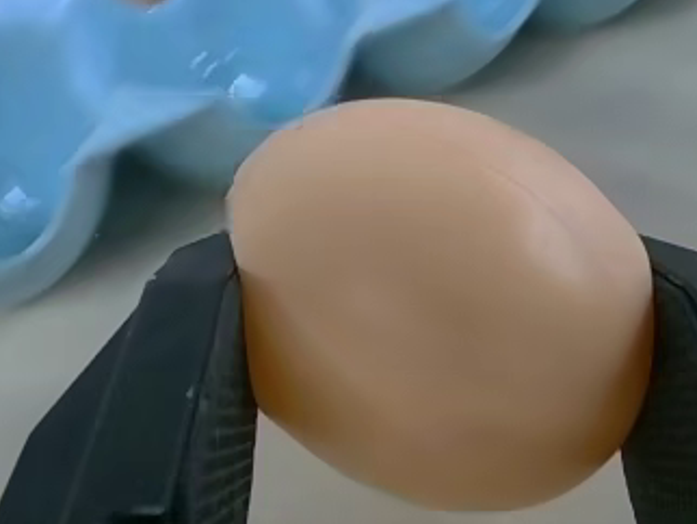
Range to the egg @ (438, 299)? 78 mm
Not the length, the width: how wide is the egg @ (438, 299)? 39 mm
